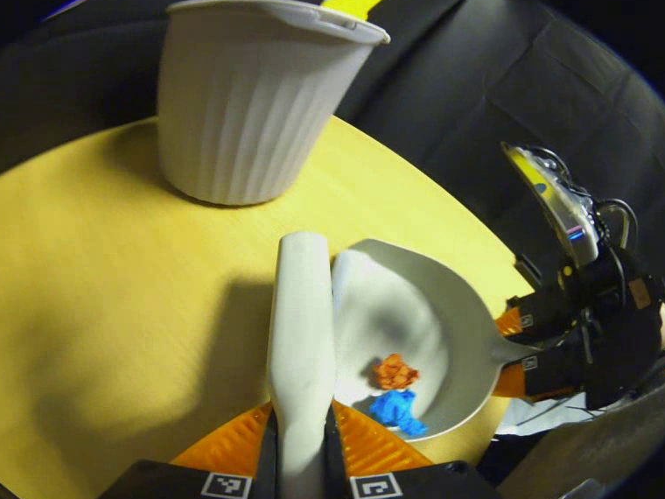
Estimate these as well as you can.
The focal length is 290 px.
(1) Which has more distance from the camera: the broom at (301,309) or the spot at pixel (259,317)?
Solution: Between the spot at pixel (259,317) and the broom at (301,309), the more distant from the lens is the spot at pixel (259,317).
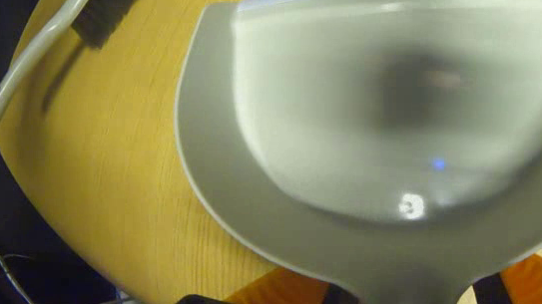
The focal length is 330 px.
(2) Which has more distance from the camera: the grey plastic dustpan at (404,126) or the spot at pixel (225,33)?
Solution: Between the spot at pixel (225,33) and the grey plastic dustpan at (404,126), the more distant from the lens is the spot at pixel (225,33).
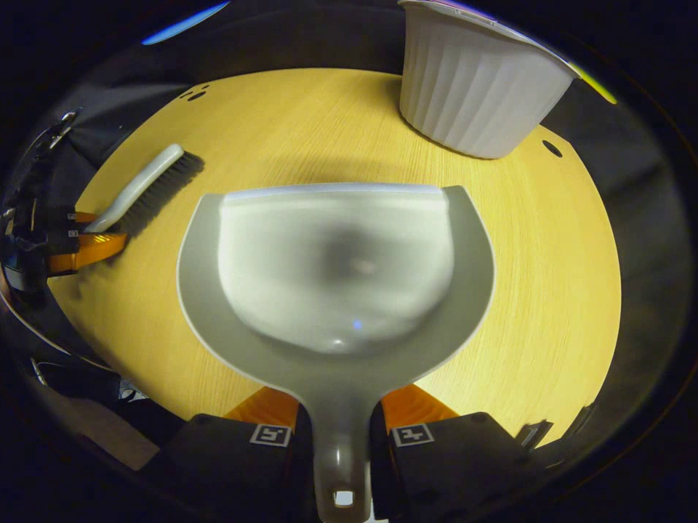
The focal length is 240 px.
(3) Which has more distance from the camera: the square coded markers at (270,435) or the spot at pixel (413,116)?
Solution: Between the spot at pixel (413,116) and the square coded markers at (270,435), the more distant from the lens is the spot at pixel (413,116).
